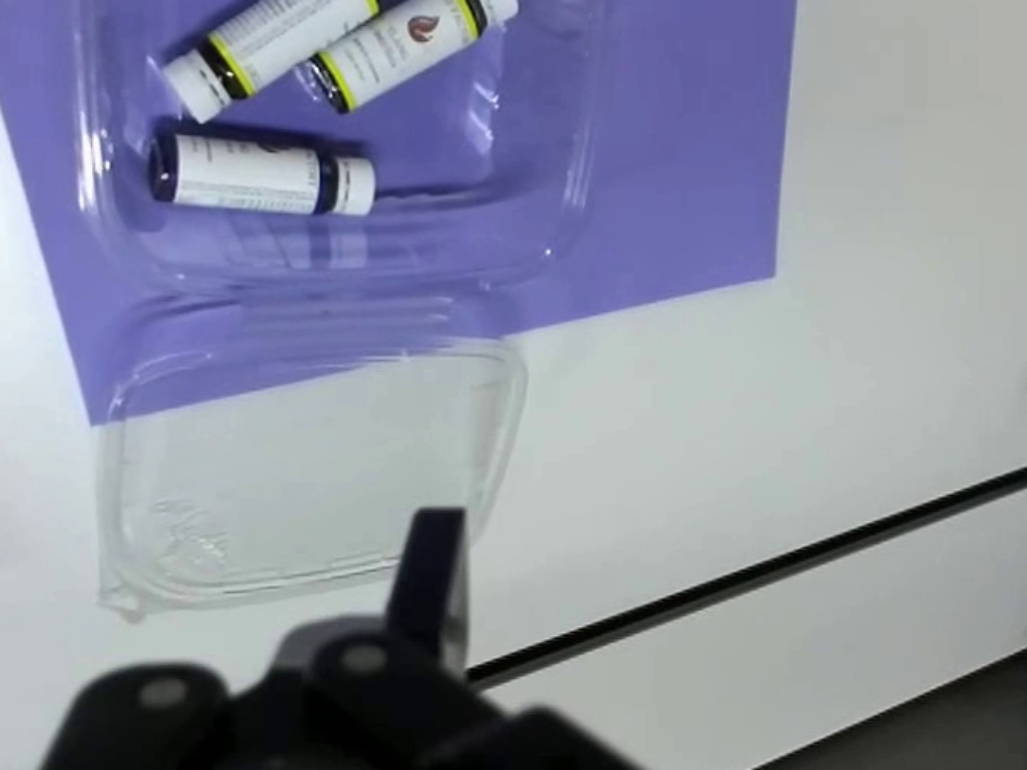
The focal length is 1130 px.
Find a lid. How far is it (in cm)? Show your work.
Pixel: (309, 418)
Opposite edges: (101, 459), (507, 455)
Apparent size = √((507 - 101)² + (459 - 455)²) = 406 px
Physical size ≈ 18.0 cm
Distance from the camera = focal length · physical size / apparent size = 1130 · 18.0 / 406 = 50.1 cm
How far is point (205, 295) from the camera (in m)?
0.438
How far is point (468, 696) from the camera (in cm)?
10.9
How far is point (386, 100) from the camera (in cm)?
43.3
